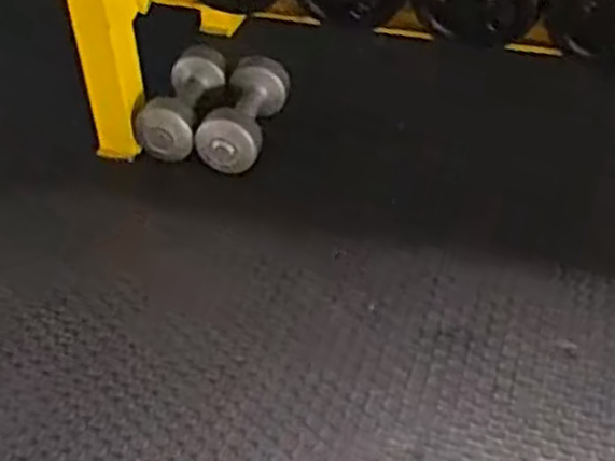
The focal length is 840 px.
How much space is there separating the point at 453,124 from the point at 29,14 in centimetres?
106.0

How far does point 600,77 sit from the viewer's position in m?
1.030

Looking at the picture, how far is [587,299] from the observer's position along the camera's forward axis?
104.0 centimetres

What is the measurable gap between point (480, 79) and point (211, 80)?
437mm

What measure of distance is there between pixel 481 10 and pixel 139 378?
0.603m

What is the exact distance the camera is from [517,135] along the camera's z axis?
1.097m

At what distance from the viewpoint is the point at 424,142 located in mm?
1133

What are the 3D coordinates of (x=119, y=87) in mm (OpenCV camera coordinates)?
(-269, -203, 1199)

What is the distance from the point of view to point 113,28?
1144 mm

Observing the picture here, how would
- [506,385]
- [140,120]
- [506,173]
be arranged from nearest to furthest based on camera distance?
[506,385] → [506,173] → [140,120]

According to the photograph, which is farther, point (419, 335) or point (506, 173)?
point (506, 173)

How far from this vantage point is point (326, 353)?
0.980m

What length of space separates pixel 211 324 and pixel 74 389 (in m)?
0.178

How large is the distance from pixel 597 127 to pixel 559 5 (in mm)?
168

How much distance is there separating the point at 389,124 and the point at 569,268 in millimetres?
304

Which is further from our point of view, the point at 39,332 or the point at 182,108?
the point at 182,108

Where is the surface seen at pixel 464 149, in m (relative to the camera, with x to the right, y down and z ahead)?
(0.209, -0.108, 1.120)

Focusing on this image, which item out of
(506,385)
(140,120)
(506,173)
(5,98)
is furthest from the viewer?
(5,98)

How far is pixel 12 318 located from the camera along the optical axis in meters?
1.028

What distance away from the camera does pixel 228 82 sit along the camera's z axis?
4.285ft

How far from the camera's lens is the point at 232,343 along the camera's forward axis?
100.8 cm

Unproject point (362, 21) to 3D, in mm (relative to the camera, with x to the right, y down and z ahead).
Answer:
(73, -277, 1113)

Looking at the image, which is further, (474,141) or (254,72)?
(254,72)
